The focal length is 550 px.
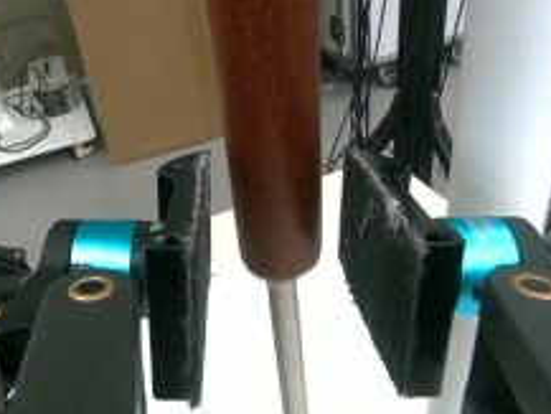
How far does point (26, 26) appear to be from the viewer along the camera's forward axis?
2.197 meters

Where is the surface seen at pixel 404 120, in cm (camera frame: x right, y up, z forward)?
(33.3, 22.7, 146.8)

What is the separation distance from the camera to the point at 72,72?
2330mm

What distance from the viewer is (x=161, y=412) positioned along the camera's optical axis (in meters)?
0.433

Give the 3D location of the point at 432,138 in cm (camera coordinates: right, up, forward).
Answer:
(40.3, 18.0, 146.9)

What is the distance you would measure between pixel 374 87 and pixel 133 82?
97.0cm

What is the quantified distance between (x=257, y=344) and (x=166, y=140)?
1541 millimetres

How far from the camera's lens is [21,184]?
184.9cm

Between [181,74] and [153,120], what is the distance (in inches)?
7.38

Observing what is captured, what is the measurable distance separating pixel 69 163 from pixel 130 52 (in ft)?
1.607

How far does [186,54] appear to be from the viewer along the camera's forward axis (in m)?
1.796

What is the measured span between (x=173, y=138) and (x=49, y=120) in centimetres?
52.9

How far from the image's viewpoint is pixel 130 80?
1.773 meters

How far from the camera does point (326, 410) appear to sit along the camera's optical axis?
426mm

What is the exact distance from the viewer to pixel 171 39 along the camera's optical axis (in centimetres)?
175.0

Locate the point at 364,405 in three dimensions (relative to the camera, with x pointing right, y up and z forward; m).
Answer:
(0.065, -0.147, 0.428)

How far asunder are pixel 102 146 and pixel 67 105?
0.825 ft

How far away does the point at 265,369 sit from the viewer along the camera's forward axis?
458 mm
